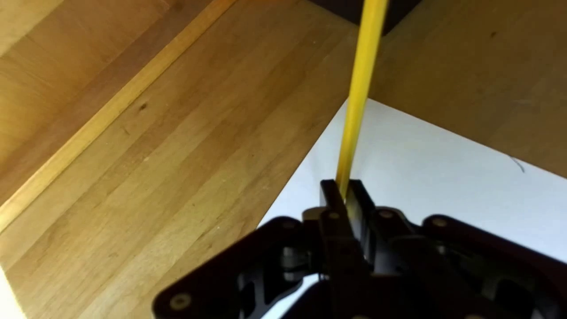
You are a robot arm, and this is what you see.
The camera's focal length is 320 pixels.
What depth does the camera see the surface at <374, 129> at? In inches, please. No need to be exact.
Roughly 10in from the viewpoint.

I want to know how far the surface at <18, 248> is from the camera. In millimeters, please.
293mm from the camera.

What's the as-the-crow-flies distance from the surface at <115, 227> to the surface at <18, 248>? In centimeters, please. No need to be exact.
About 10cm apart.

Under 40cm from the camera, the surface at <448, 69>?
Yes

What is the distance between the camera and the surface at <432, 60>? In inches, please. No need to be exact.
Roughly 10in from the viewpoint.

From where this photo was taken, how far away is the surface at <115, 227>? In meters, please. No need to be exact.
I'd estimate 0.27m.

